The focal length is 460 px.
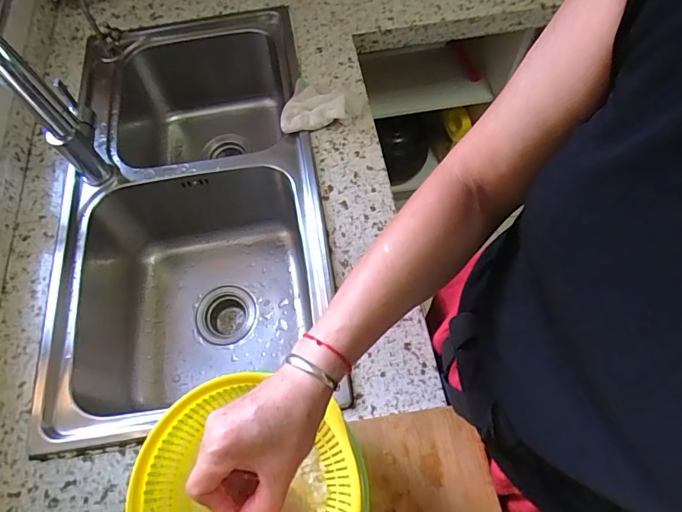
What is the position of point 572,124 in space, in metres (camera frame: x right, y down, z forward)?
(0.145, -0.083, 0.289)

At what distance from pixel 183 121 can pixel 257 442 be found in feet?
2.77

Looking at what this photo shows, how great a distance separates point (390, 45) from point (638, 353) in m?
0.79

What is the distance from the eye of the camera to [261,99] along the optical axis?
3.206 ft

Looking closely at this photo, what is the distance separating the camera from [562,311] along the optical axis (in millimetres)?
286

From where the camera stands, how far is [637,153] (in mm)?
218

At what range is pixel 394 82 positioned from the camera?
125.0 cm

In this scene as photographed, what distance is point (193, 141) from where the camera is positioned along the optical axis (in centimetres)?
101.9

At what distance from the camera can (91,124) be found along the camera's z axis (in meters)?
0.67

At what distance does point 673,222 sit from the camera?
8.40 inches

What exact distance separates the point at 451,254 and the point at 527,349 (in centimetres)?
9.3

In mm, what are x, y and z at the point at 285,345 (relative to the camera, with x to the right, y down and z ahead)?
(-99, 155, 801)

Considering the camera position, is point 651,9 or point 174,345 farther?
point 174,345

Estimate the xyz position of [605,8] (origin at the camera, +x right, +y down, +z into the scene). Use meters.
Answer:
(0.138, -0.130, 0.239)

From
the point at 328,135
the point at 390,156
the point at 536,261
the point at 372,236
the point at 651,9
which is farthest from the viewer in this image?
the point at 390,156

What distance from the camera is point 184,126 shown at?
3.269 feet

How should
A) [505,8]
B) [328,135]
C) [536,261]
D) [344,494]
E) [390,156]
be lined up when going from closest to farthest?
[536,261] < [344,494] < [328,135] < [505,8] < [390,156]

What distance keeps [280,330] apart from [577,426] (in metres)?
0.58

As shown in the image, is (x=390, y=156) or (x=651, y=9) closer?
(x=651, y=9)

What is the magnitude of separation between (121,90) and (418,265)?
31.17 inches

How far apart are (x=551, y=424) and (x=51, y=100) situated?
0.50 meters

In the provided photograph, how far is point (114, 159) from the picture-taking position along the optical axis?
0.74 meters

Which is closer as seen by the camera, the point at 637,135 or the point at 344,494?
the point at 637,135
